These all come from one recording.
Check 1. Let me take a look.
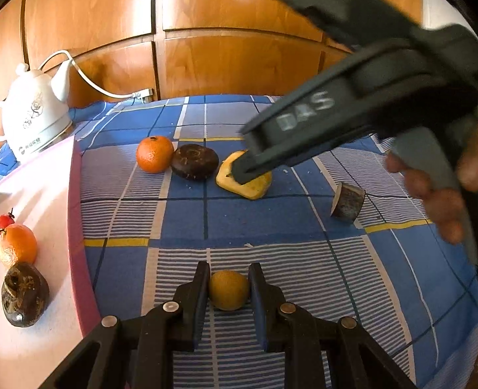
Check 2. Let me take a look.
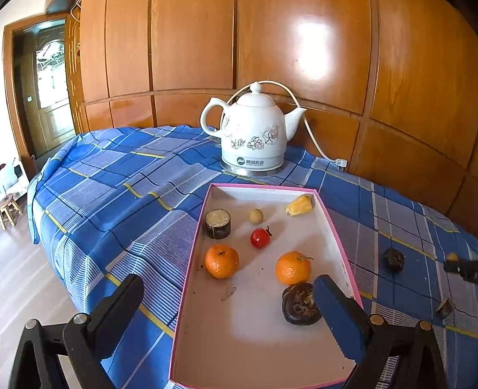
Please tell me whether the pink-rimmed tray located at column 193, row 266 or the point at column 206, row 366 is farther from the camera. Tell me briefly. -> Looks like the pink-rimmed tray located at column 193, row 266.
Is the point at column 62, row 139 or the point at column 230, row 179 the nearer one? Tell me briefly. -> Looks like the point at column 230, row 179.
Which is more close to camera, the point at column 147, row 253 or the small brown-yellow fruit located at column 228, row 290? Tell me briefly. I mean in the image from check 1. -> the small brown-yellow fruit located at column 228, row 290
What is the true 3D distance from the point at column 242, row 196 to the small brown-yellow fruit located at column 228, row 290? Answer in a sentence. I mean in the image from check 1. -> The distance is about 9 centimetres.
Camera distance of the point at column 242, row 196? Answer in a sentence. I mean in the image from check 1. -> It's 18 centimetres away.
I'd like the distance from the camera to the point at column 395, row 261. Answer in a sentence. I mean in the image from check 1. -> It's 13 centimetres away.
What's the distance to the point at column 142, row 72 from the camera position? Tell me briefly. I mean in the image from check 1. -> Roughly 37 centimetres from the viewpoint.
